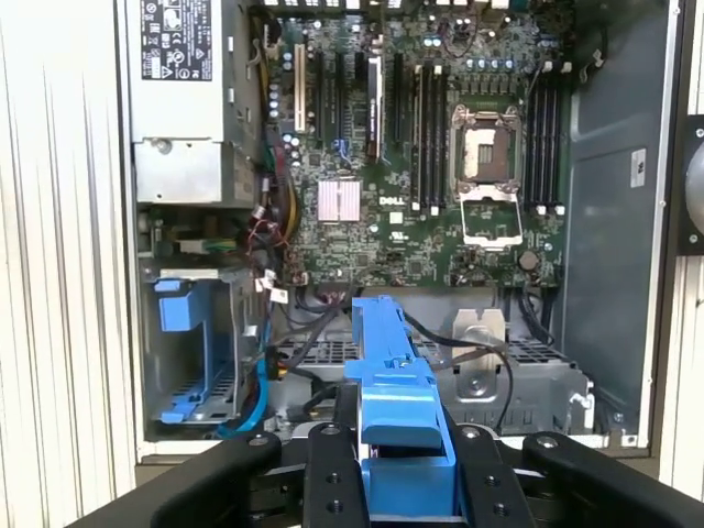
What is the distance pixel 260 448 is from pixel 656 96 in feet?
1.265

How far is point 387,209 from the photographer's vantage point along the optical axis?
468 mm

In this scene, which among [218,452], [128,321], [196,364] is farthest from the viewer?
[196,364]

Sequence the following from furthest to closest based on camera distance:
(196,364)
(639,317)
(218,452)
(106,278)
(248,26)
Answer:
(106,278) > (196,364) > (248,26) > (639,317) > (218,452)

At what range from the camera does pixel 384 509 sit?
0.094 meters

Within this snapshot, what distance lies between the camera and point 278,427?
0.375 meters

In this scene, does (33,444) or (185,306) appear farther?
(33,444)

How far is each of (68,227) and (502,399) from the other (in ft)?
1.639

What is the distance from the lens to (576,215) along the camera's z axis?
1.496 ft

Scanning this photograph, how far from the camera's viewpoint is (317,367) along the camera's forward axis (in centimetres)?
40.0

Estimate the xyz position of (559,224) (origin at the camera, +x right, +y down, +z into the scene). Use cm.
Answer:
(22.8, -4.6, 47.6)

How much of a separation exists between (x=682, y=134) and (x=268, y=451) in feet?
1.237

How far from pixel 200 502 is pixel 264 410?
284 mm

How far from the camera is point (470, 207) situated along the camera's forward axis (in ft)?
1.543

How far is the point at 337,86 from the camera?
0.451 m

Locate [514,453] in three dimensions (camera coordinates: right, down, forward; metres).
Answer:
(0.039, 0.046, 0.105)

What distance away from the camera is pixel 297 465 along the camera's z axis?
3.88 inches

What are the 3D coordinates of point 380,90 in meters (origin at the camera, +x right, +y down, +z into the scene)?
(0.023, -0.158, 0.385)

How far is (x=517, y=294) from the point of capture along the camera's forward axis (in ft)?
1.629

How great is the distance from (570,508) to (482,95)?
0.442m

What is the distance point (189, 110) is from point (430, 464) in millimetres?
299

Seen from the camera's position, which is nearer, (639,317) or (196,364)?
(639,317)

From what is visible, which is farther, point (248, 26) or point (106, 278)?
point (106, 278)
